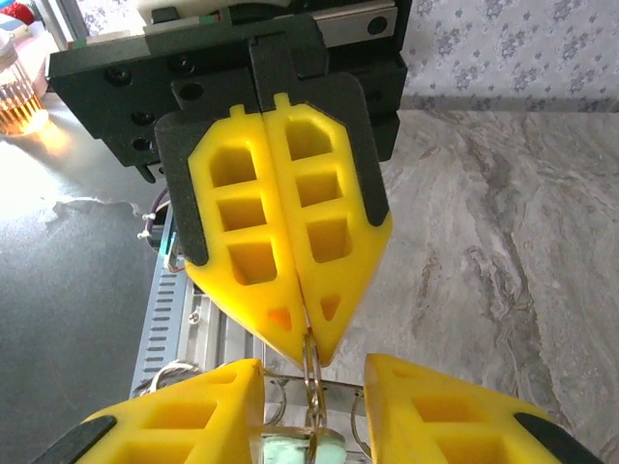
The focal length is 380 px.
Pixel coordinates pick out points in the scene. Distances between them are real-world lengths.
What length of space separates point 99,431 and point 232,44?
9.0 cm

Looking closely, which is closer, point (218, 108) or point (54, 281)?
point (218, 108)

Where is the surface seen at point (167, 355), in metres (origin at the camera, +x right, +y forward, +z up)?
(-0.148, 0.389, -0.127)

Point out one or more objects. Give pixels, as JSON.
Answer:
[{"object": "keyring", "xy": [311, 387]}]

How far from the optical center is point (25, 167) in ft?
1.743

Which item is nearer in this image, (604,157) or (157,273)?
(157,273)

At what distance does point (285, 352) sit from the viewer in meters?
0.087

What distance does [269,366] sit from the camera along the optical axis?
1.275 ft

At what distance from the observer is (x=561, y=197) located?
563mm

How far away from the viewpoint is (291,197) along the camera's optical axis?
8.9 cm

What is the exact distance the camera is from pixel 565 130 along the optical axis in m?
0.665

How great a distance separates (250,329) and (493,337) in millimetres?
410

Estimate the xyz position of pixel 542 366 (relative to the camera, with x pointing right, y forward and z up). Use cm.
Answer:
(25.1, 40.5, -14.6)

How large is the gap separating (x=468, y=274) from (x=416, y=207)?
118 millimetres

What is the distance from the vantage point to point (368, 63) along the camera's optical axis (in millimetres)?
125

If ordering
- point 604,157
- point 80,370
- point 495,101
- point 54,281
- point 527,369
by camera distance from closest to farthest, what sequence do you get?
point 80,370 < point 527,369 < point 54,281 < point 604,157 < point 495,101

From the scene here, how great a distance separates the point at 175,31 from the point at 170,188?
44 millimetres

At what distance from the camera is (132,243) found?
0.468 m
